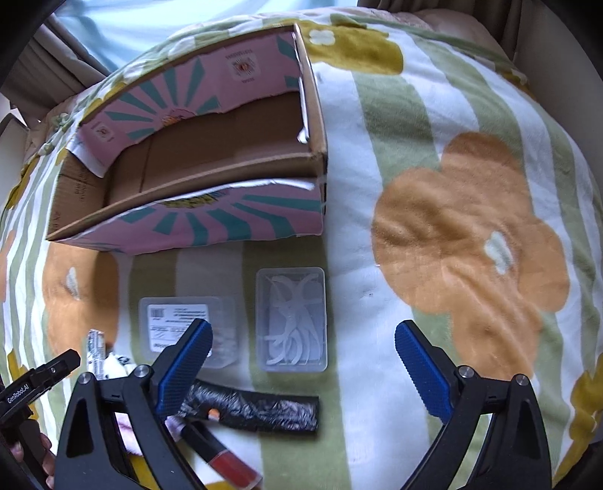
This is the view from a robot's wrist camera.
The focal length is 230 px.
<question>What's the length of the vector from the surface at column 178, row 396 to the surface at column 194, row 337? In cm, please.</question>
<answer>Approximately 2.8 centimeters.</answer>
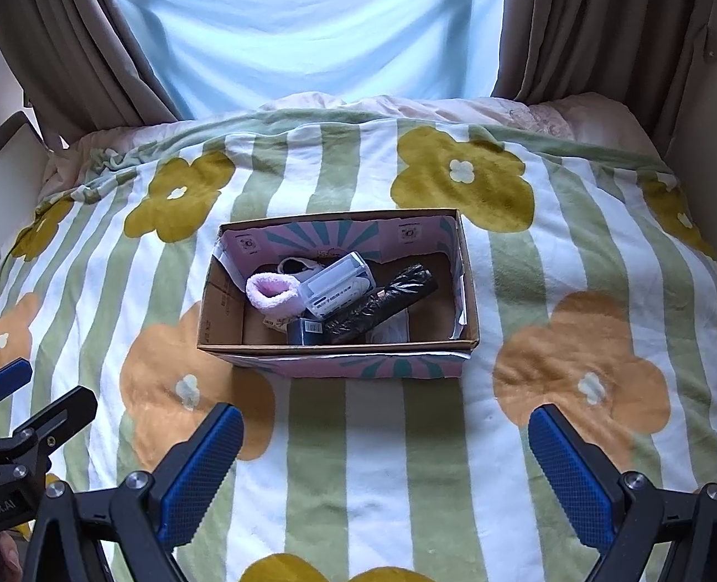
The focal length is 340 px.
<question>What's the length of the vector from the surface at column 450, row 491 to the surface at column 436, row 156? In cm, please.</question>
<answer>Approximately 52.3 centimeters.</answer>
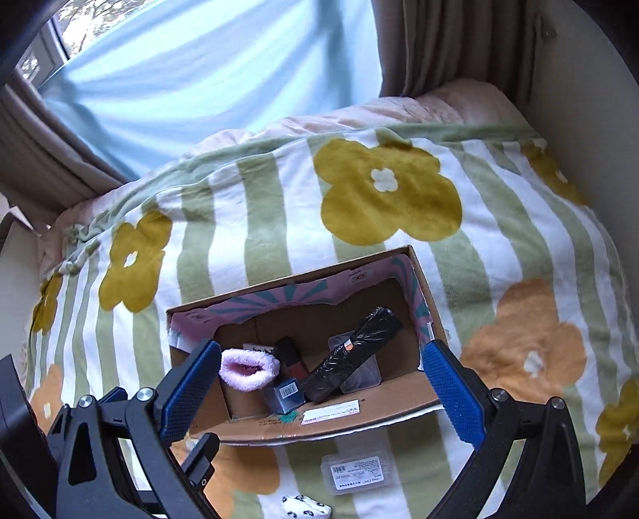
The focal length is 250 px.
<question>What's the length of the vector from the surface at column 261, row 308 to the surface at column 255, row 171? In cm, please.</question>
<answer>Approximately 28.8 centimeters.</answer>
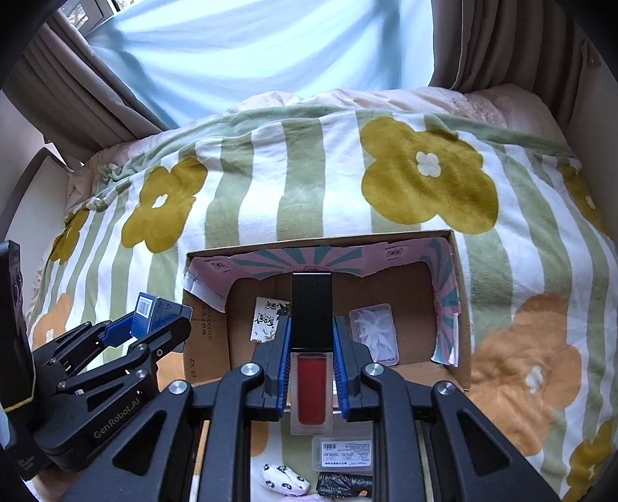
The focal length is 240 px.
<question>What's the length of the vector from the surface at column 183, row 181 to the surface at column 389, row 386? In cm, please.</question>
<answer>Approximately 56.3 centimeters.</answer>
